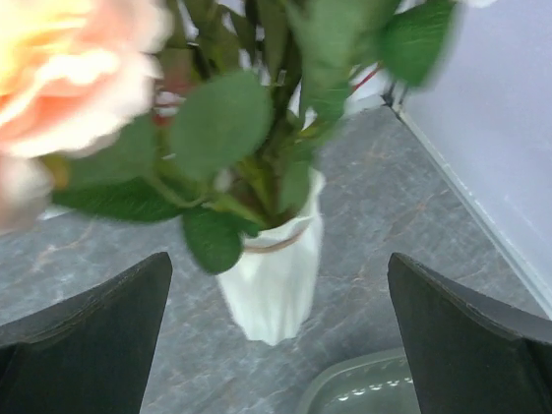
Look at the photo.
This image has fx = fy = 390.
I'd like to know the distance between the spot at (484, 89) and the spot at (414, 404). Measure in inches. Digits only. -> 13.8
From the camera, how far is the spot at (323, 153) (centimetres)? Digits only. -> 52.5
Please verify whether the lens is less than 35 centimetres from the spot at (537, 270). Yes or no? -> no
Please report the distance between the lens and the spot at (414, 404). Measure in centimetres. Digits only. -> 36.1
